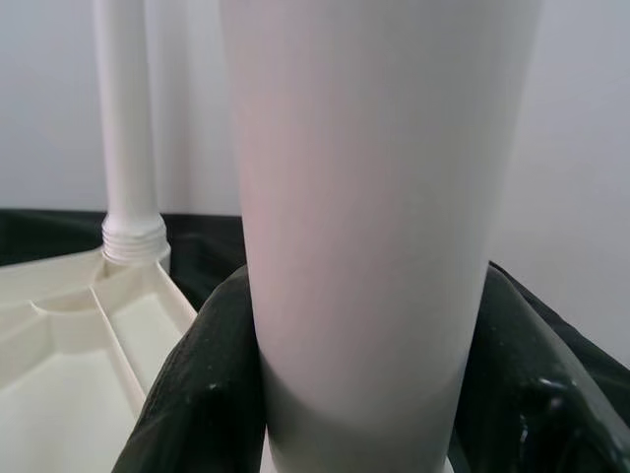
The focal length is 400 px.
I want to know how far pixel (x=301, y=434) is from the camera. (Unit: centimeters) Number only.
6.3
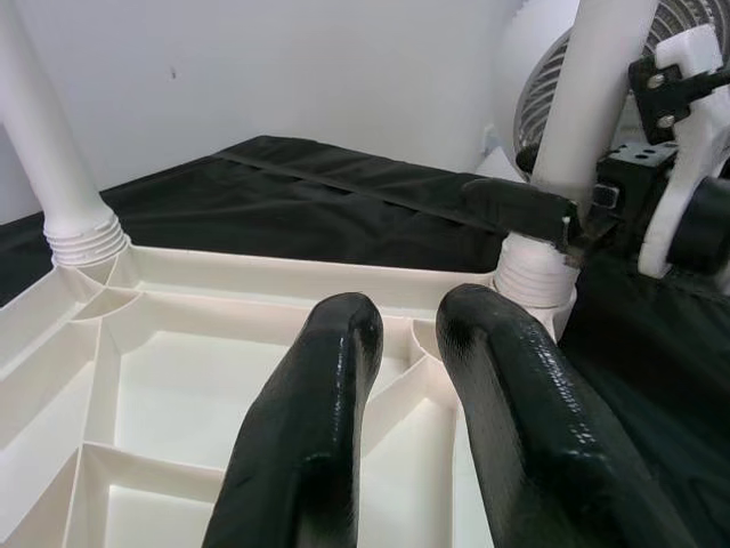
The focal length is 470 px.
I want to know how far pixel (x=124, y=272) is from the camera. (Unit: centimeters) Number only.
32.3
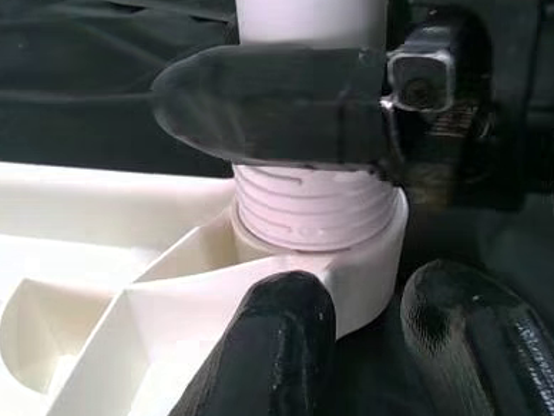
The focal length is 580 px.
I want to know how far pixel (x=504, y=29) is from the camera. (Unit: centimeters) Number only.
10.1
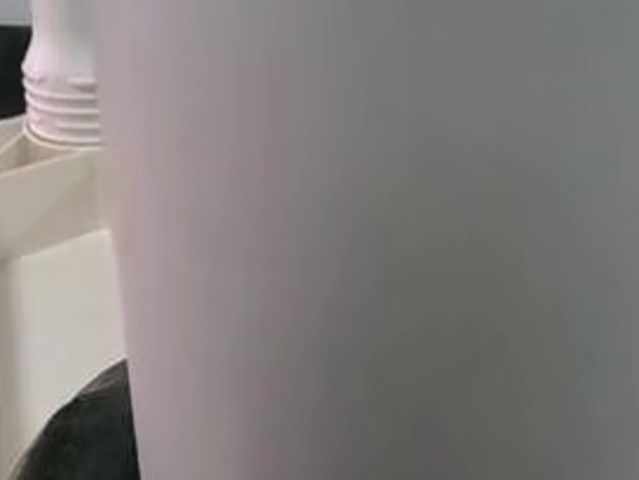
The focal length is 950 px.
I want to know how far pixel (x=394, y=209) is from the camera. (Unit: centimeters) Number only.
5.2
